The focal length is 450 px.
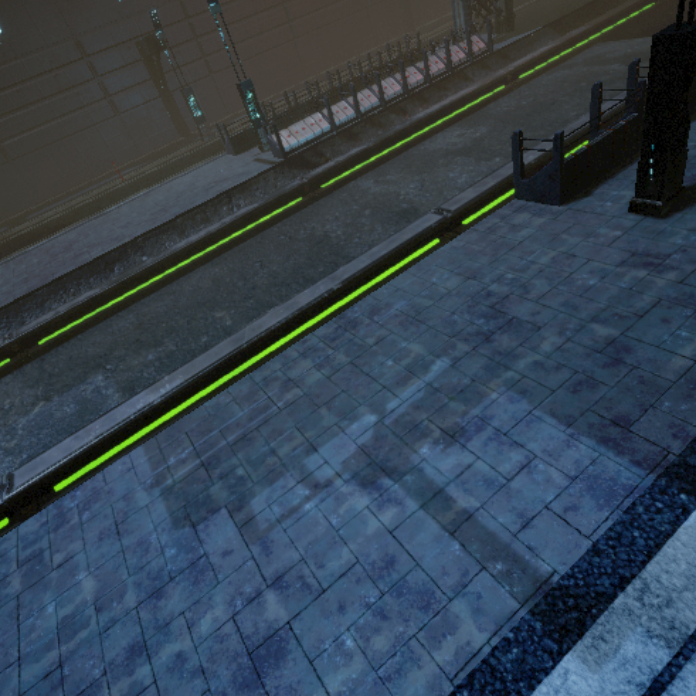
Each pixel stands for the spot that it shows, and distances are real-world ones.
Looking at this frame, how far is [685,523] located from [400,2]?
3732cm

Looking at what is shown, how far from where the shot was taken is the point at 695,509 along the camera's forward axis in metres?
3.92

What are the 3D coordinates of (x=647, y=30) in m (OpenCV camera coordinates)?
(12.44, -13.21, 19.27)

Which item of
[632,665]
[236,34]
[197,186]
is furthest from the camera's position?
[236,34]

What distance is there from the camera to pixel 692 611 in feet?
11.2

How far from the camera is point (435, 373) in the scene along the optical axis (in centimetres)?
606

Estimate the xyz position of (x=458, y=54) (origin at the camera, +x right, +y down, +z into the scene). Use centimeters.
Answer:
(464, -1234, 1935)

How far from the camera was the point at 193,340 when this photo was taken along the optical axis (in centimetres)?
1078

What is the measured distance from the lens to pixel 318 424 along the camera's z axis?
5.97 meters

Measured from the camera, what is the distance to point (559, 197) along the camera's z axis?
27.2ft

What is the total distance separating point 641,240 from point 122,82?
2758 cm

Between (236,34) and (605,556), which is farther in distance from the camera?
(236,34)

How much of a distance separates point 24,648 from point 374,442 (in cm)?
434

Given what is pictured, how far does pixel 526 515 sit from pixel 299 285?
8.22 metres

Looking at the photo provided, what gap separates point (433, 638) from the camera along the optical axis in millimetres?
3736

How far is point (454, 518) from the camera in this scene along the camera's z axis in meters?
4.47

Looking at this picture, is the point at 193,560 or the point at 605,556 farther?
the point at 193,560

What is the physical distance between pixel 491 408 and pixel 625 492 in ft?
5.17

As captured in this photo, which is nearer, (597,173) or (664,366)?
(664,366)

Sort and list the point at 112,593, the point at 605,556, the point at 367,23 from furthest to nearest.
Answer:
the point at 367,23
the point at 112,593
the point at 605,556

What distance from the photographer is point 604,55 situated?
18323mm

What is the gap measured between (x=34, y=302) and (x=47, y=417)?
17.9 ft

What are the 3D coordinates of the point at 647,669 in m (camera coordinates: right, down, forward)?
(2.12, 2.29, 3.22)
